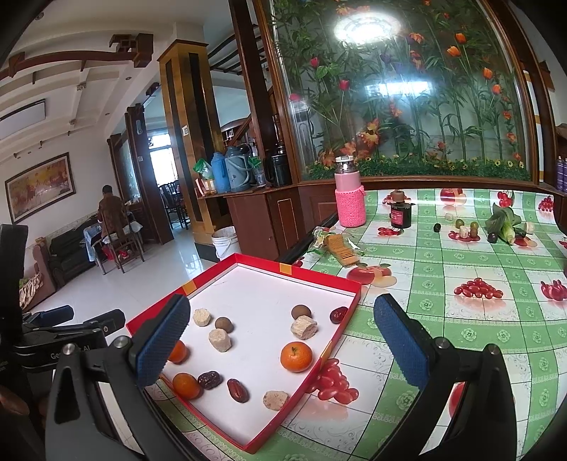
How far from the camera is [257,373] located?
8.15 inches

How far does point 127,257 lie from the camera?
9.150 ft

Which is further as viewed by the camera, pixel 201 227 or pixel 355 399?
pixel 201 227

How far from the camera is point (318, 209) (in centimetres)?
155.0

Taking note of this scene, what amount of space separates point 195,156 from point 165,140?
350.7cm

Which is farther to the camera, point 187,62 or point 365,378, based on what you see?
point 187,62

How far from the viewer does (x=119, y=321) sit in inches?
5.85

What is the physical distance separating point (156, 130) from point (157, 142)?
30.3 centimetres

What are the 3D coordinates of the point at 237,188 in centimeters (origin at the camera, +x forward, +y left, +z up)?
(166.7, 34.0, 35.5)

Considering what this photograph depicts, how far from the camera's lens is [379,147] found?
123.4 cm

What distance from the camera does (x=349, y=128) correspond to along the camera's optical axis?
1266 millimetres

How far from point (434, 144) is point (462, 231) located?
3.318 ft

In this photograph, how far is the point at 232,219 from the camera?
182.4 centimetres

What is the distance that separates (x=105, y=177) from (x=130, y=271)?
8.621 ft

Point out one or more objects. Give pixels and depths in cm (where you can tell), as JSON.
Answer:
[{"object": "table", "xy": [460, 318]}, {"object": "small dark jar", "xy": [401, 213], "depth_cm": 48.0}, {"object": "shallow red box", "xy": [348, 295]}, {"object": "pink knitted bottle", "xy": [350, 203], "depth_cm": 53.6}]

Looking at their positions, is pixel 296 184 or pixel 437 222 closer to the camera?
pixel 437 222

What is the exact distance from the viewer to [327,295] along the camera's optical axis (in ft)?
1.049

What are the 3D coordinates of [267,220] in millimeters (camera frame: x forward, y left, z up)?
(1631, 105, 102)
